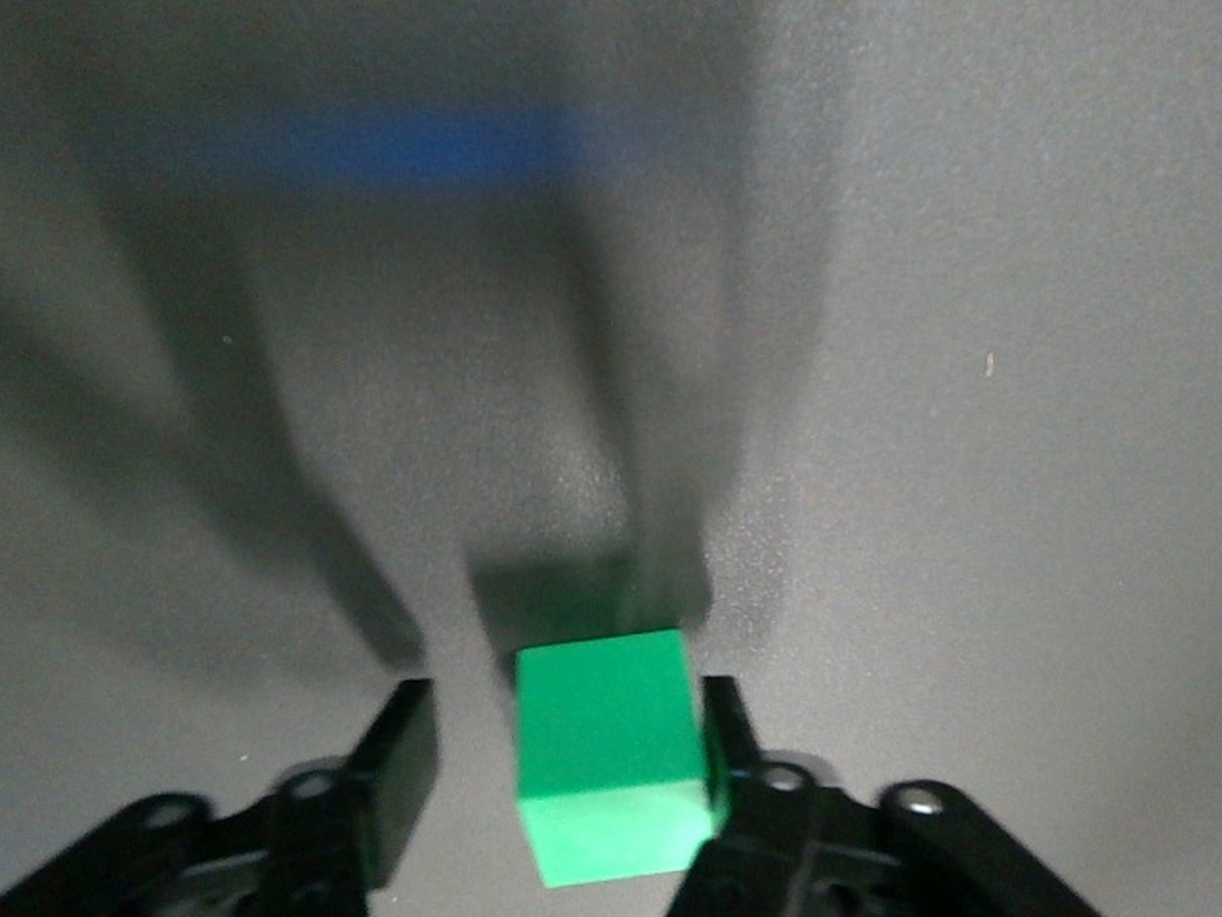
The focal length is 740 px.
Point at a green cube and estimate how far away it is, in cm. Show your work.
Location: (613, 797)
Opposite edges: (592, 640), (624, 875)
Size in pixels = √((624 − 592)² + (875 − 640)²) = 237 px
Physical size ≈ 4.6 cm
Distance from the camera = focal length × physical size ÷ size in pixels = 740 × 4.6 ÷ 237 = 14.4 cm
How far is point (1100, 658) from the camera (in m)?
0.171
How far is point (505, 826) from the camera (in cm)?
19.2
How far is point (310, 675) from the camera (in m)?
0.149
